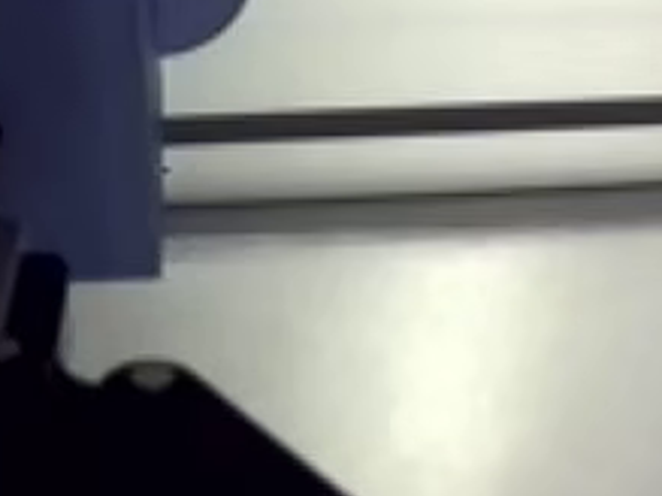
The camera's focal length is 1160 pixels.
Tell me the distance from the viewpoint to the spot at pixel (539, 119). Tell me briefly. Somewhere near 30.4 cm.
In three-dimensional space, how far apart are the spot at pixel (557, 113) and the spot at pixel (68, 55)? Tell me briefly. 15.4 cm or so.
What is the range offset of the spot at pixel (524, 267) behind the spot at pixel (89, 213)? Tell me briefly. About 10.5 cm.
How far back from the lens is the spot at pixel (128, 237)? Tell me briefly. Maybe 21.9 cm.
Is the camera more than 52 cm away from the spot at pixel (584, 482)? Nope
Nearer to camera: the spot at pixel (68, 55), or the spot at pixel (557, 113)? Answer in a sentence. It's the spot at pixel (68, 55).
